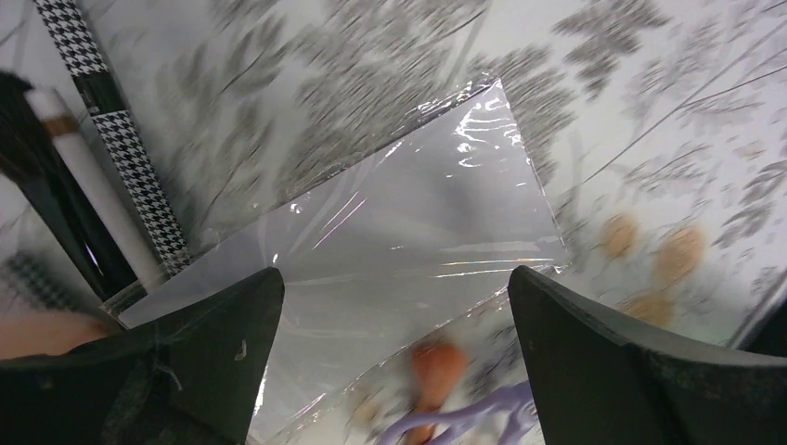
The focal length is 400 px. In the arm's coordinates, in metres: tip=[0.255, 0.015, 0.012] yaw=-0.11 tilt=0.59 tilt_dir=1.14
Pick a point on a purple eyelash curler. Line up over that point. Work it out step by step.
Purple eyelash curler: pixel (509, 398)
Spot straight below the gripper: (389, 264)
Gap right in the image ≈ 0.050 m
Gap up in the image ≈ -0.063 m
Image right, in the arm's axes = (cos(yaw), sin(yaw)) = (cos(-0.11), sin(-0.11)) = (0.994, -0.110)
Image up, in the arm's axes = (-sin(yaw), cos(yaw)) = (0.110, 0.994)
Move = gap right × image right + gap up × image up = 0.050 × (0.994, -0.110) + (-0.063) × (0.110, 0.994) = (0.043, -0.068) m
Goal = tip + move = (0.255, 0.015) + (0.043, -0.068) = (0.298, -0.053) m
Distance to move = √(0.043² + (-0.068)²) = 0.080 m
Lined up already (within 0.02 m)? 0.080 ≥ 0.02, so no
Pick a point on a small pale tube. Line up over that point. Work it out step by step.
Small pale tube: pixel (45, 101)
Spot straight below the gripper: (389, 264)
Gap right in the image ≈ -0.102 m
Gap up in the image ≈ 0.064 m
Image right, in the arm's axes = (cos(yaw), sin(yaw)) = (cos(-0.11), sin(-0.11)) = (0.994, -0.110)
Image up, in the arm's axes = (-sin(yaw), cos(yaw)) = (0.110, 0.994)
Move = gap right × image right + gap up × image up = -0.102 × (0.994, -0.110) + 0.064 × (0.110, 0.994) = (-0.094, 0.075) m
Goal = tip + move = (0.255, 0.015) + (-0.094, 0.075) = (0.161, 0.090) m
Distance to move = √((-0.094)² + 0.075²) = 0.120 m
Lined up already (within 0.02 m)? 0.120 ≥ 0.02, so no
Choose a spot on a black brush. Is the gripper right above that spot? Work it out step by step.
Black brush: pixel (31, 162)
Spot straight below the gripper: (389, 264)
Gap right in the image ≈ -0.110 m
Gap up in the image ≈ 0.046 m
Image right, in the arm's axes = (cos(yaw), sin(yaw)) = (cos(-0.11), sin(-0.11)) = (0.994, -0.110)
Image up, in the arm's axes = (-sin(yaw), cos(yaw)) = (0.110, 0.994)
Move = gap right × image right + gap up × image up = -0.110 × (0.994, -0.110) + 0.046 × (0.110, 0.994) = (-0.104, 0.058) m
Goal = tip + move = (0.255, 0.015) + (-0.104, 0.058) = (0.151, 0.073) m
Distance to move = √((-0.104)² + 0.058²) = 0.119 m
Lined up (within 0.02 m)? 0.119 ≥ 0.02, so no
